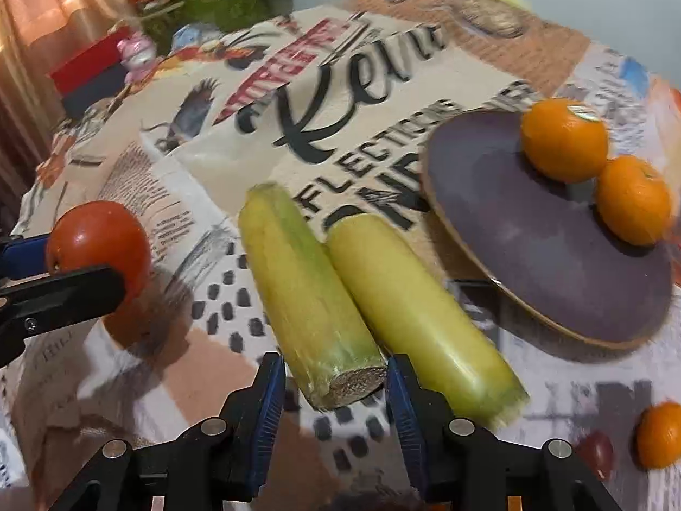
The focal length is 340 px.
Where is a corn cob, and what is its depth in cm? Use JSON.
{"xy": [311, 298], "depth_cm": 12.7}
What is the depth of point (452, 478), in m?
0.064
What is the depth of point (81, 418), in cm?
12.3
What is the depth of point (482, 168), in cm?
19.4
